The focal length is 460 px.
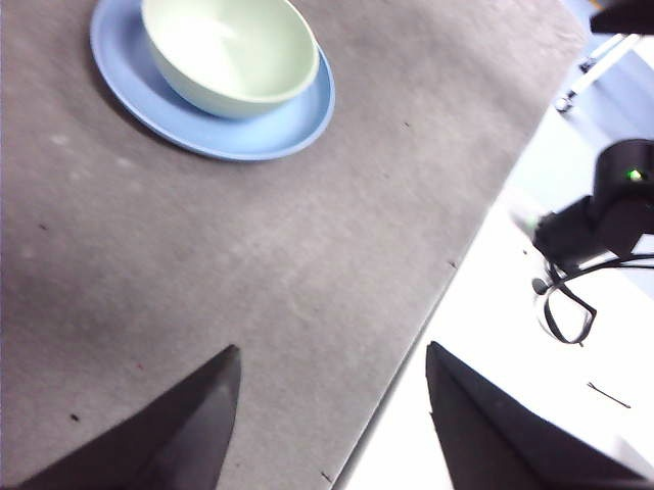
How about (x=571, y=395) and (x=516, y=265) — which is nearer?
(x=571, y=395)

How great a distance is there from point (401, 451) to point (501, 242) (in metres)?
0.241

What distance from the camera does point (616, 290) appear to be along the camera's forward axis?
527 millimetres

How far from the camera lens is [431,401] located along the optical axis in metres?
0.114

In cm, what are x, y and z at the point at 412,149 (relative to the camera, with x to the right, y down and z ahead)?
(8.0, -9.9, 47.9)

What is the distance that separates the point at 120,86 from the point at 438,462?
366 millimetres

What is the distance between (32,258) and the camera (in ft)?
0.944

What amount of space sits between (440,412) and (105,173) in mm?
305

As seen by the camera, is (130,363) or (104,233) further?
(104,233)

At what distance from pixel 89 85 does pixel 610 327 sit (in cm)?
54.1

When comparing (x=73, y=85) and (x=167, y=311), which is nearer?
(x=167, y=311)

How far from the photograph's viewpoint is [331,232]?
39.4 centimetres

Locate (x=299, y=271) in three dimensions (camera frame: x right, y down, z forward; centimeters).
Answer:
(-2.7, 2.0, 36.5)

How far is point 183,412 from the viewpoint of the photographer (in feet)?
0.286

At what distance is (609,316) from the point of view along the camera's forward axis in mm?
501

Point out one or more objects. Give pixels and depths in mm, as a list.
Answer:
- bowl [230,53]: 423 mm
- plate [267,138]: 398 mm

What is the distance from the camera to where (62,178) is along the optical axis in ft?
1.036

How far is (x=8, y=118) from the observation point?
12.47 inches
